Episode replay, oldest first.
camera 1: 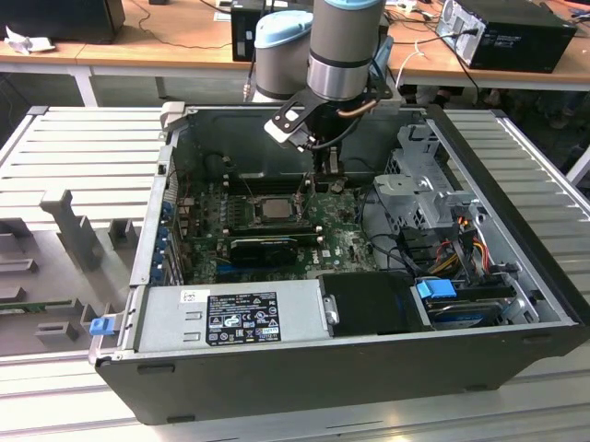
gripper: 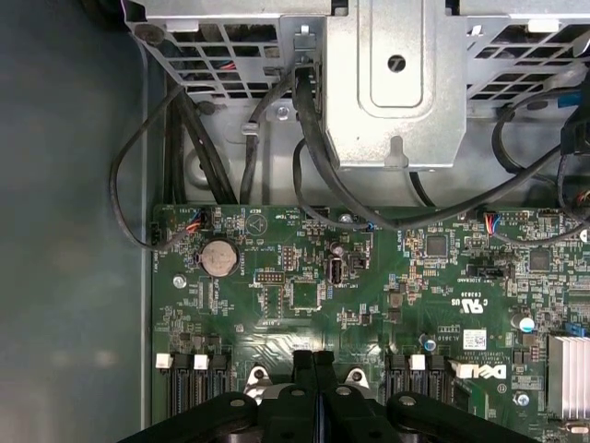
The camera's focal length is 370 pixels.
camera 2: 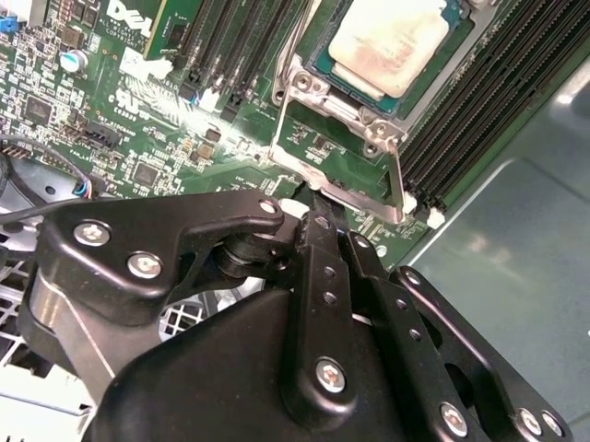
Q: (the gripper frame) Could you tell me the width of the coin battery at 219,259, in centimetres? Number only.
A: 2.3
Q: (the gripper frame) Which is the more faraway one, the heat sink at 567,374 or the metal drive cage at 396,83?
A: heat sink
